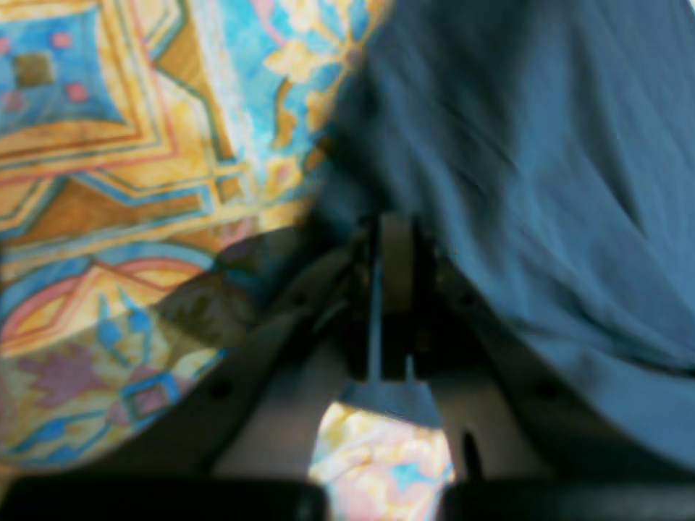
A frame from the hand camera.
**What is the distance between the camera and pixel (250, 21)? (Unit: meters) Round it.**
Around 0.13 meters.

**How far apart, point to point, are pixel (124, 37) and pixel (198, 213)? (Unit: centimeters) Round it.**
roughly 5 centimeters

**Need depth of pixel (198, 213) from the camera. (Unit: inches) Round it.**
It's about 5 inches away.

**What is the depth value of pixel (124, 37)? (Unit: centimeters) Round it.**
Roughly 11 centimeters.

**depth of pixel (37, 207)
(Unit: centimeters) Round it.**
Estimated at 11 centimeters.

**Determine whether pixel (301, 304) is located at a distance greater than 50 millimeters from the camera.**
yes

